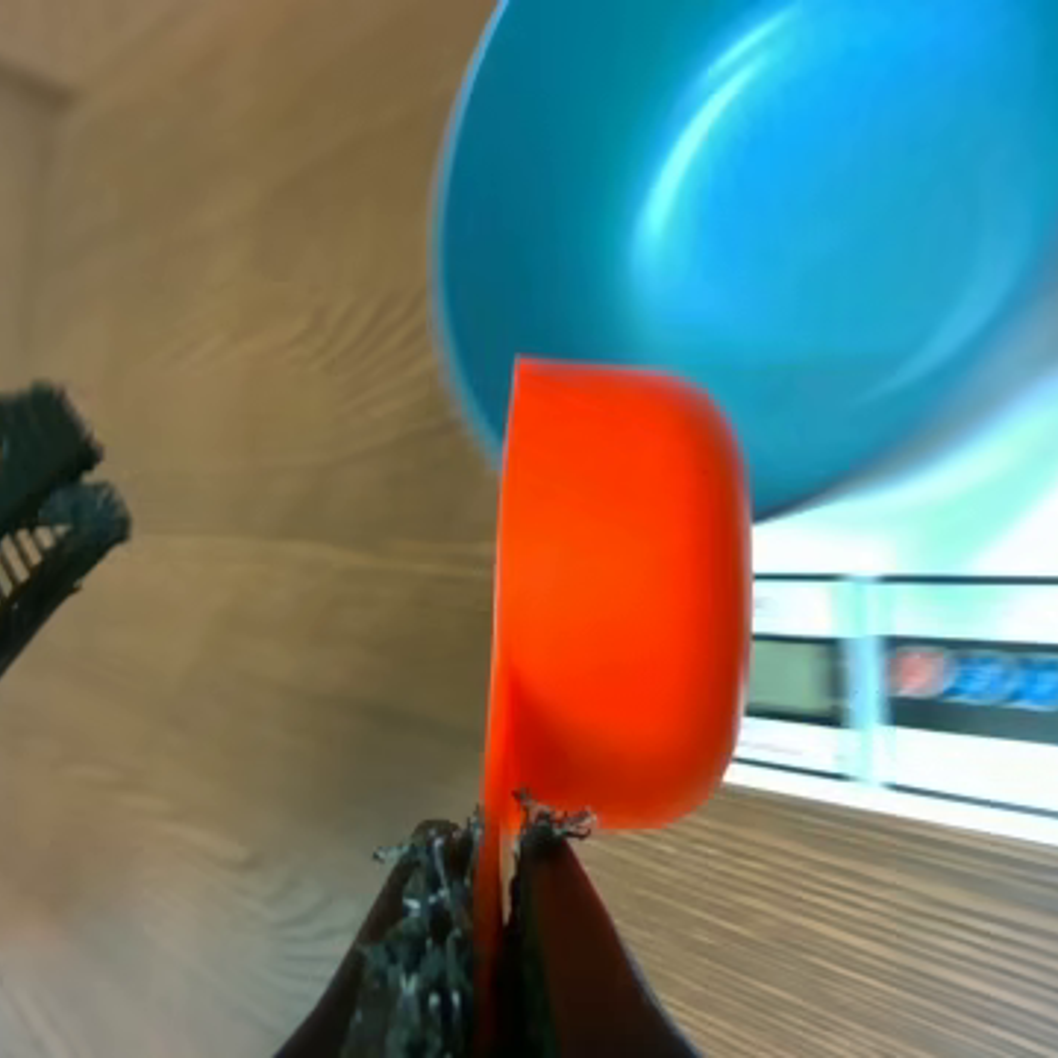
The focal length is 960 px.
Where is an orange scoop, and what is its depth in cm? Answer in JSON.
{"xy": [621, 559], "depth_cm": 9.7}
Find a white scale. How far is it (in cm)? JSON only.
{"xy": [994, 650], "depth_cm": 22.4}
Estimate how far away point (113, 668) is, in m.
0.62
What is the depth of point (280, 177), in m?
0.53
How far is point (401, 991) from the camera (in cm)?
6.1
